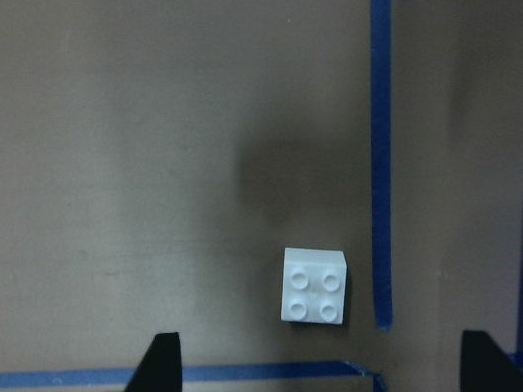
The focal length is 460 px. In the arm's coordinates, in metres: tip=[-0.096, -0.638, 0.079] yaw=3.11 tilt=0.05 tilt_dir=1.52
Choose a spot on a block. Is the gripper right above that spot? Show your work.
Block: pixel (315, 274)
Where the gripper would land: (312, 255)
Gap right in the picture ≈ 0.001 m
Gap up in the picture ≈ -0.009 m
Picture right, in the arm's axes = (cos(yaw), sin(yaw)) = (cos(3.11), sin(3.11)) = (-1.000, 0.032)
Picture up, in the arm's axes = (-sin(yaw), cos(yaw)) = (-0.032, -1.000)
Move = gap right · picture right + gap up · picture up = 0.001 · (-1.000, 0.032) + (-0.009) · (-0.032, -1.000) = (-0.001, 0.009) m
New position = tip + move = (-0.096, -0.638) + (-0.001, 0.009) = (-0.097, -0.629) m
Distance to move = √((-0.001)² + 0.009²) = 0.009 m
Lined up (within 0.02 m)? 0.009 < 0.02, so yes
